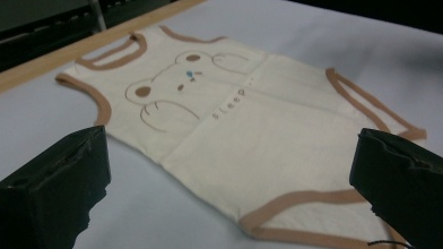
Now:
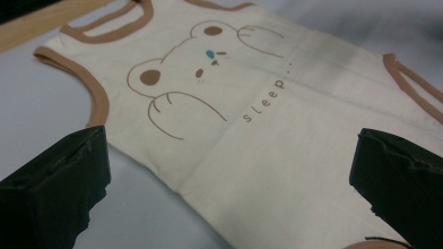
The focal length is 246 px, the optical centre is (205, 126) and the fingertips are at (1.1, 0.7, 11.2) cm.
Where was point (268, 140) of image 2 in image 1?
[230, 130]
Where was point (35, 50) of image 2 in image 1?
[56, 76]
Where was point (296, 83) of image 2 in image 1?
[255, 91]
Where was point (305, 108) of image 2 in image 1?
[261, 107]
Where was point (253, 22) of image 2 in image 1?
[225, 50]
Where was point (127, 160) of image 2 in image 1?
[123, 145]
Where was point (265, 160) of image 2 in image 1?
[226, 142]
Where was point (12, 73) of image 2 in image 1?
[39, 92]
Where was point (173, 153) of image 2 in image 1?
[158, 140]
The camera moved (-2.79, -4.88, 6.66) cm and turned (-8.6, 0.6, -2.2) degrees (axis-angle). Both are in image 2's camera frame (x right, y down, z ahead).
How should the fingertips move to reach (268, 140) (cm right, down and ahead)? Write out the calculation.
Same point in image 1: (230, 130)
Lens distortion: small
Without the rotation = (230, 130) rotated by (8.6, -0.6, 2.2) degrees = (228, 94)
Parallax in y = 94 − 140 = -46 px
Pixels from centre = 94 − 126 = -32 px
Depth = (focal length × move down − pixels from centre × move ahead) ÷ parallax = (246 × (-4.88) − (-32) × 6.66) ÷ (-46) = (-1200.48 − (-213.12)) ÷ (-46) = -987.36 ÷ (-46) = 21.5 cm
Right of the camera = (x − centre x) × depth ÷ focal length = (268 − 205) × 21.5 ÷ 246 = 5.5 cm
Down from the camera = (y − centre y) × depth ÷ focal length = (140 − 126) × 21.5 ÷ 246 = 1.2 cm
Offset = (right, down, depth) − fingertips = (5.5, 1.2, 21.5) − (1.1, 0.7, 11.2) = (4.4, 0.5, 10.3) cm
Would the fingertips close on that exact spot? no
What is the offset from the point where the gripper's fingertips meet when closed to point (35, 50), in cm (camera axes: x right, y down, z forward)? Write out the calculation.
Same point in image 1: (56, 76)
Lens distortion: small
Without the rotation = (56, 76) rotated by (8.6, -0.6, 2.2) degrees = (48, 29)
Parallax in y = 29 − 50 = -21 px
Pixels from centre = 29 − 126 = -97 px
Depth = (focal length × move down − pixels from centre × move ahead) ÷ parallax = (246 × (-4.88) − (-97) × 6.66) ÷ (-21) = (-1200.48 − (-646.02)) ÷ (-21) = -554.46 ÷ (-21) = 26.4 cm
Right of the camera ≈ -18.5 cm
Down from the camera ≈ -8.3 cm
Offset = (right, down, depth) − fingertips = (-18.5, -8.3, 26.4) − (1.1, 0.7, 11.2) = (-19.6, -9.0, 15.2) cm
Would the fingertips close on that exact spot? no
